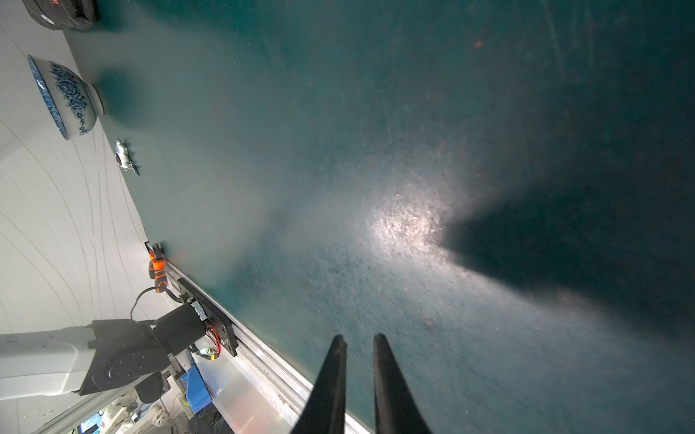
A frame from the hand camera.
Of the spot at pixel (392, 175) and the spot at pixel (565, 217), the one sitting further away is the spot at pixel (392, 175).
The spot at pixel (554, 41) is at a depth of 7.1 cm.
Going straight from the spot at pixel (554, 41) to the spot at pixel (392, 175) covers 6.9 cm.
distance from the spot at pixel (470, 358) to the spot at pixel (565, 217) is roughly 8.0 cm
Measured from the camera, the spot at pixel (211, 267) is 34.1 cm away.
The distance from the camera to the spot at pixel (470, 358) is 12.4 cm.
